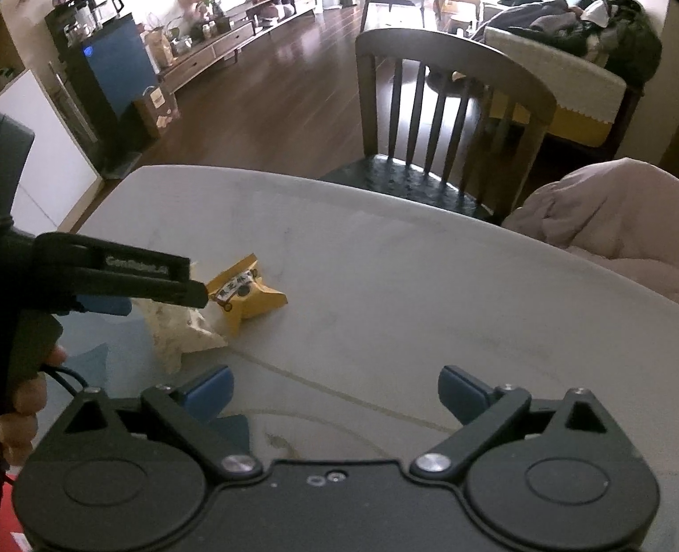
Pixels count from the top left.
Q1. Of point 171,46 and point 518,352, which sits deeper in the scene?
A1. point 171,46

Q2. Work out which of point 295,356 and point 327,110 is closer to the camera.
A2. point 295,356

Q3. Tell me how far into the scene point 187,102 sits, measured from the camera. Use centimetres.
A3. around 195.2 cm

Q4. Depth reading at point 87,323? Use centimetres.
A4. around 26.8 cm

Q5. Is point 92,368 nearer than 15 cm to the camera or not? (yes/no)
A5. no

